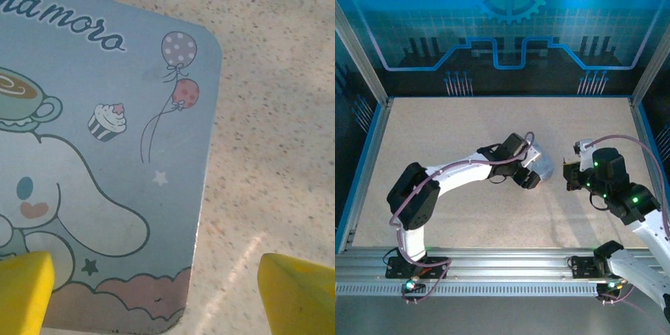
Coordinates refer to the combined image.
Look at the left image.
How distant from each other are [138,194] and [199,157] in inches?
1.12

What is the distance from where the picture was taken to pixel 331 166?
8.47 inches

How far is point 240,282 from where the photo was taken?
7.29 inches

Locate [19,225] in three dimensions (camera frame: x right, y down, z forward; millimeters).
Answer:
(-52, 20, 92)

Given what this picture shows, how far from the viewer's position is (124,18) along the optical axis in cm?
11.1

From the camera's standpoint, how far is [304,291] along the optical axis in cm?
6.9

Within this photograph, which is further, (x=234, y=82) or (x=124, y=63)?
(x=234, y=82)

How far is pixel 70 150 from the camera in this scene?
0.099 m

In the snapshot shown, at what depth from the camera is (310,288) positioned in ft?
0.225

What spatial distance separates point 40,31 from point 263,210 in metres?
0.172

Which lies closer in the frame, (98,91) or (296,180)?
(98,91)

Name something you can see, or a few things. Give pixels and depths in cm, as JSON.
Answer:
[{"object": "tin box", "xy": [68, 139], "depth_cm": 9.9}]

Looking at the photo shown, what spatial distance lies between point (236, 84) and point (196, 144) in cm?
11.7

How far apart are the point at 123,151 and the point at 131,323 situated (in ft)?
0.205

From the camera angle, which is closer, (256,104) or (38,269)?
(38,269)

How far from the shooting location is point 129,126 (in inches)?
4.15

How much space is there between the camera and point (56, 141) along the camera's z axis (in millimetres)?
98

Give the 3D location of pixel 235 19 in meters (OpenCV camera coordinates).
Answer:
(0.053, -0.116, 0.215)
